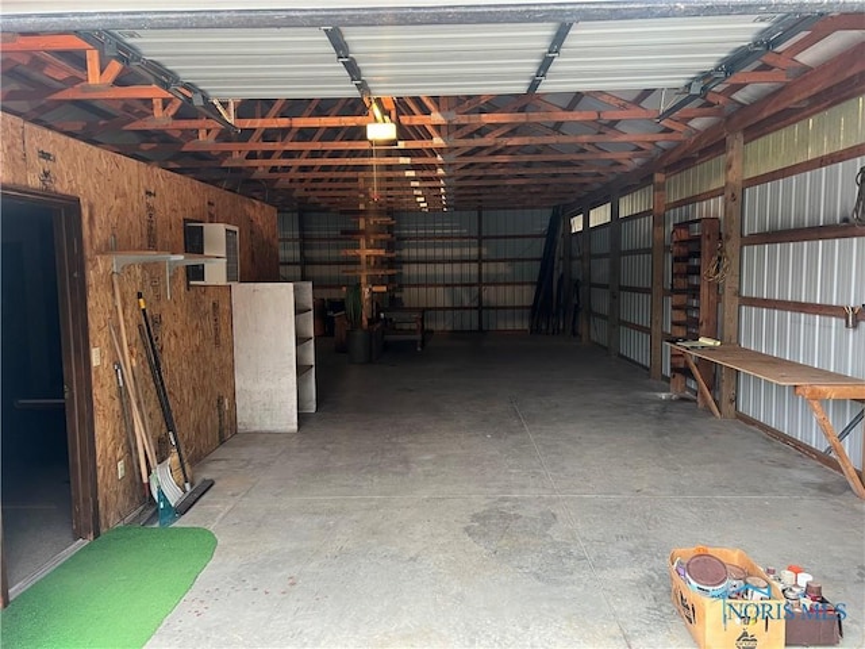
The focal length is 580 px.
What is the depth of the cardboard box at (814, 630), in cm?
248.0
